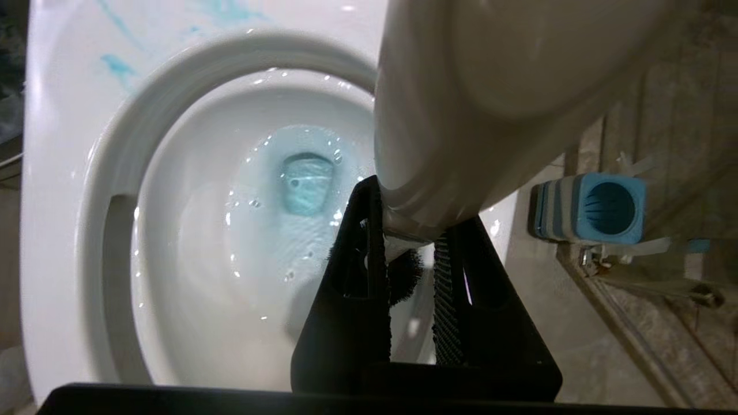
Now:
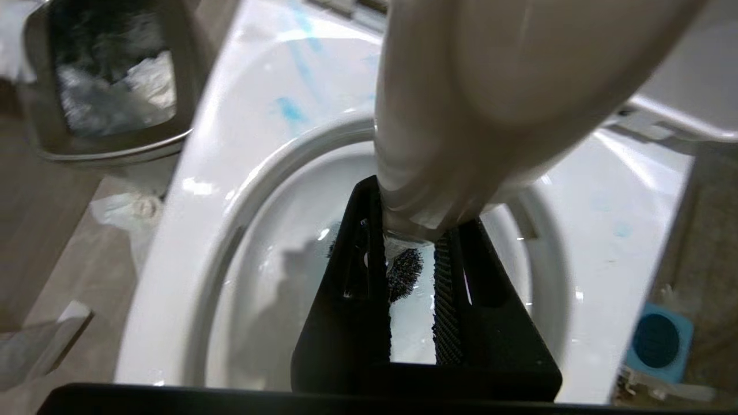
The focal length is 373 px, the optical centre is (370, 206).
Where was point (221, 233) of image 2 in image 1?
[86, 202]
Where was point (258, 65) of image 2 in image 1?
[70, 28]
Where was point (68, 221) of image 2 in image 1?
hidden
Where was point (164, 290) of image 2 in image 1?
[47, 269]
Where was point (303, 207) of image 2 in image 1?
[197, 164]
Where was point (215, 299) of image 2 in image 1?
[114, 268]
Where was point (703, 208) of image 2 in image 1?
[653, 66]
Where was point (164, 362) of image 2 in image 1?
[68, 333]
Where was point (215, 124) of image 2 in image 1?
[46, 99]
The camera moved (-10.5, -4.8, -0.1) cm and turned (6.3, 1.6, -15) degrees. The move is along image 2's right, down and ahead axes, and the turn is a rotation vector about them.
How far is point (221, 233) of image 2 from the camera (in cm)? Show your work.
Match in image 1: (86, 202)
Lens distortion: small
Corrected for the turn = (86, 202) rotated by (-6.3, -1.6, 15) degrees = (77, 167)
Parallax in x = 77 − 221 = -144 px
Pixels from centre = 77 − 370 = -293 px
Depth = (focal length × move right − pixels from centre × move ahead) / parallax = (373 × (-10.5) − (-293) × (-0.1)) / (-144) = (-3916.5 − 29.3) / (-144) = -3945.8 / (-144) = 27.4 cm
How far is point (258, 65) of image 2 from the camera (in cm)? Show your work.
Match in image 1: (70, 28)
Lens distortion: small
Corrected for the turn = (70, 28) rotated by (-6.3, -1.6, 15) degrees = (120, 4)
Parallax in x = 120 − 258 = -138 px
Pixels from centre = 120 − 370 = -250 px
Depth = (focal length × move right − pixels from centre × move ahead) / parallax = (373 × (-10.5) − (-250) × (-0.1)) / (-138) = (-3916.5 − 25) / (-138) = -3941.5 / (-138) = 28.6 cm
